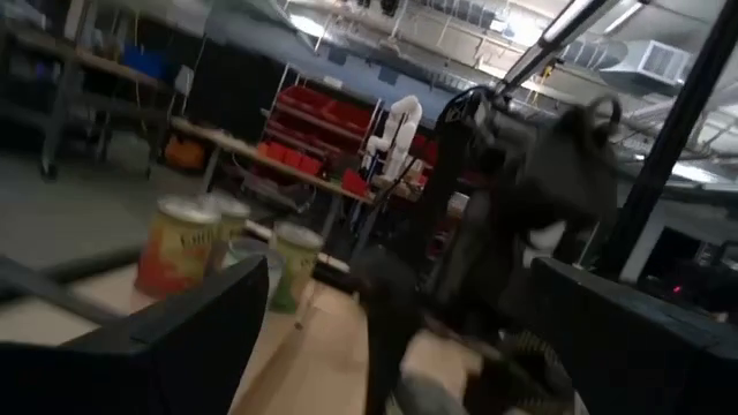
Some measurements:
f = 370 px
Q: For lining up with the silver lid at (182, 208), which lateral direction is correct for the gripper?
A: left
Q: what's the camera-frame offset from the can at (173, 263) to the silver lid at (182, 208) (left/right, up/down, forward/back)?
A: right: 0.1 inches, up: 2.3 inches, forward: 0.5 inches
